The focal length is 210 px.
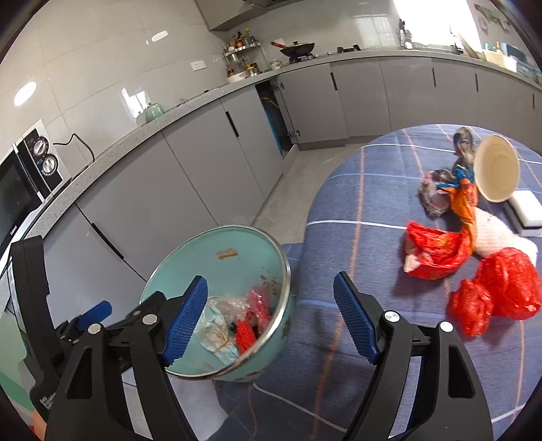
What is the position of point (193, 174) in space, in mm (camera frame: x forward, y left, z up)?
(783, 296, 194)

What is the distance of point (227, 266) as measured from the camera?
348mm

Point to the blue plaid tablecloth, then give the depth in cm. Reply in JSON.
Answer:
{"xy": [356, 189], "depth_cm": 23.7}

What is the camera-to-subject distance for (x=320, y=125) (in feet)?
5.168

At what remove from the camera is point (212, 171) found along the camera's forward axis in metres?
0.873

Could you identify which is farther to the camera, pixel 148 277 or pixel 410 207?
pixel 148 277

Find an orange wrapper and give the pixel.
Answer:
[466, 200]

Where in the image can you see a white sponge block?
[526,211]

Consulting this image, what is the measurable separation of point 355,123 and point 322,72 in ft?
1.630

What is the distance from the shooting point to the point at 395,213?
193 millimetres

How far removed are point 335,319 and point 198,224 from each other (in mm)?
760

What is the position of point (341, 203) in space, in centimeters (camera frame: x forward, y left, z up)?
(22.8, -8.4, 2.2)

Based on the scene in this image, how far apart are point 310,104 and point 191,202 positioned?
1.280 meters

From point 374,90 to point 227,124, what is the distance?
1.141 m

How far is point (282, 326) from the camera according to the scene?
0.173m

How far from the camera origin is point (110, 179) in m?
0.482

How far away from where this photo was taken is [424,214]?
179 mm

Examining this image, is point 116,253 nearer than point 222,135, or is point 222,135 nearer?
point 116,253

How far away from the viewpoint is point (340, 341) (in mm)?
122

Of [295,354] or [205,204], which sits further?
[205,204]

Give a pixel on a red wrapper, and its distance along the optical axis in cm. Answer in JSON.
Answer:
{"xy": [433, 251], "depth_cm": 12.2}

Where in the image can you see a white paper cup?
(496,171)
